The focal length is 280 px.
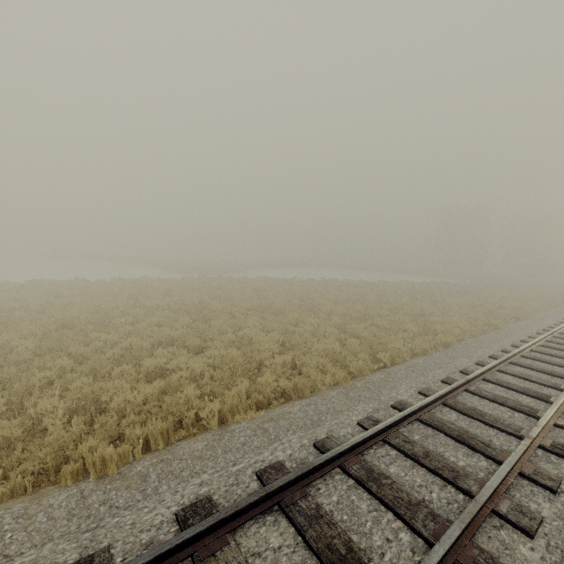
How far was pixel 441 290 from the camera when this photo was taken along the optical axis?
1112 inches

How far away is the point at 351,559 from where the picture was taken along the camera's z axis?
286 centimetres

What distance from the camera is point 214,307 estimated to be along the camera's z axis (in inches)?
603

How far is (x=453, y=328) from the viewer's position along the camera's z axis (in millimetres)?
13375

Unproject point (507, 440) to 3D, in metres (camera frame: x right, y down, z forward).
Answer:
(3.95, 2.78, 4.95)

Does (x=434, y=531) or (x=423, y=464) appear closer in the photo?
(x=434, y=531)

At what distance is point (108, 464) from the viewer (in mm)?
4094

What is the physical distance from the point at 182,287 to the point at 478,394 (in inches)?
786

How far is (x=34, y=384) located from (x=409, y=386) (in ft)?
30.0

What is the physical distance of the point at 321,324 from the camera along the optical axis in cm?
1322

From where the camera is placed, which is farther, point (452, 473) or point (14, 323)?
point (14, 323)

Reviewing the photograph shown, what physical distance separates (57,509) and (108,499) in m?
0.54

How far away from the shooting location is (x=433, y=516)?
132 inches

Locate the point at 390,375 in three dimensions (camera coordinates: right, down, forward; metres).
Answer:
(2.96, 2.55, 7.67)

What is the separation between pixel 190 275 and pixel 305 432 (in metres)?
32.1

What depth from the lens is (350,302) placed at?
59.1ft

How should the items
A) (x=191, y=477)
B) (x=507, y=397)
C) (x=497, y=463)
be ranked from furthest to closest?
(x=507, y=397) > (x=497, y=463) > (x=191, y=477)

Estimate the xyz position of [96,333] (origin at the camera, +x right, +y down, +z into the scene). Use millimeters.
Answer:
(-6511, 1810, 9898)

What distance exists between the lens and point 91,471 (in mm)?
3994

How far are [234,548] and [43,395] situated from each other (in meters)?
5.70

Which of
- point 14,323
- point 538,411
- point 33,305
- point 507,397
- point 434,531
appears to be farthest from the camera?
point 33,305
